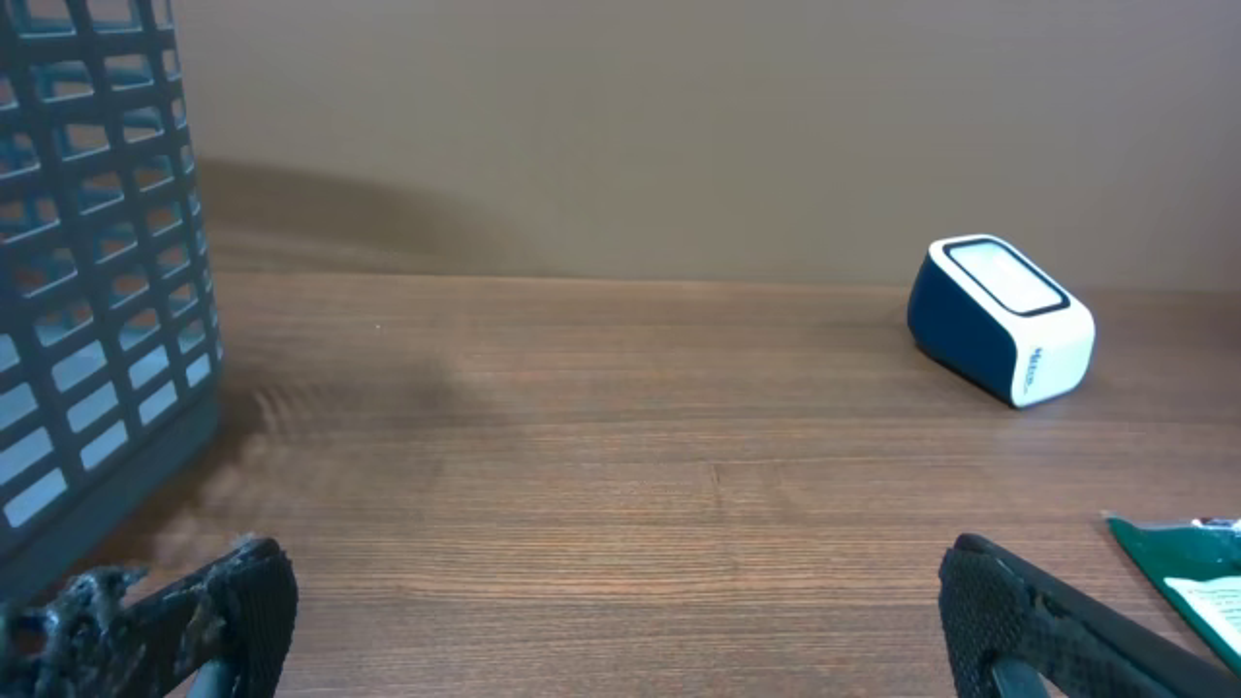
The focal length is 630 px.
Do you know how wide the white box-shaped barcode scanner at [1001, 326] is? Maybe 13.6 cm.
